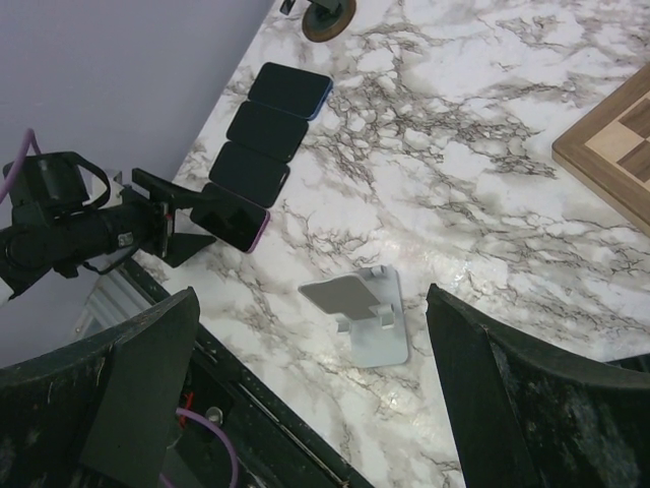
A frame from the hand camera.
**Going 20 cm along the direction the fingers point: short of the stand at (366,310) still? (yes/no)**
No.

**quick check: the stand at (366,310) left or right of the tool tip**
right

